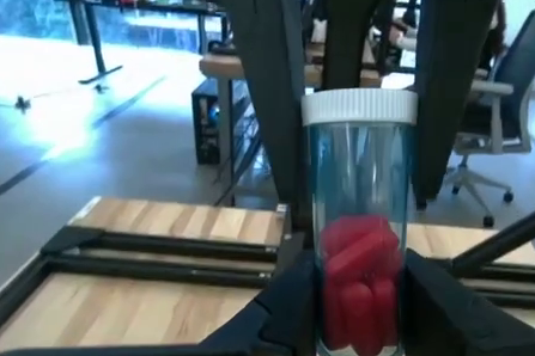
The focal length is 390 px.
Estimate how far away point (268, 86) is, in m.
0.08
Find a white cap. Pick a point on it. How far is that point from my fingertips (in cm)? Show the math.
Where the fingertips would meet: pixel (351, 269), depth: about 11.0 cm
White cap: pixel (357, 104), depth: about 7.9 cm
Ahead = object depth - fingertip depth = 7.9 - 11.0 = -3.1 cm
Right of the fingertips: about -0.2 cm
Down from the fingertips: about -3.9 cm
Distance = sqrt(ahead^2 + right^2 + down^2) = sqrt((-3.1)^2 + (-0.2)^2 + (-3.9)^2) = 5.0 cm
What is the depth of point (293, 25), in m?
0.08
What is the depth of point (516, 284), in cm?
55.0
